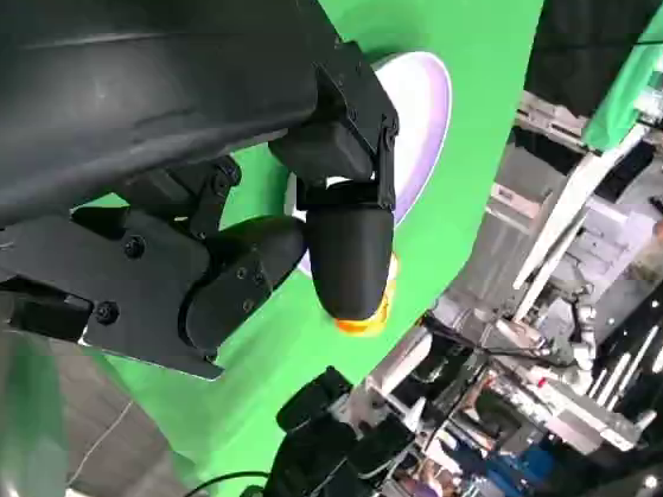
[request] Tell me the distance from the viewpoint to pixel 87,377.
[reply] 1265 millimeters
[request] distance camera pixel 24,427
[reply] 359 millimeters
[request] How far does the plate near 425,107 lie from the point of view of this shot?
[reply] 401 millimeters
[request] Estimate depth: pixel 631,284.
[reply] 3828 millimeters
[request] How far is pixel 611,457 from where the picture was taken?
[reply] 4261 millimeters
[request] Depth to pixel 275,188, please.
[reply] 322 millimeters
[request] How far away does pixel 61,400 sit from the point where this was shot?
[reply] 434 millimeters
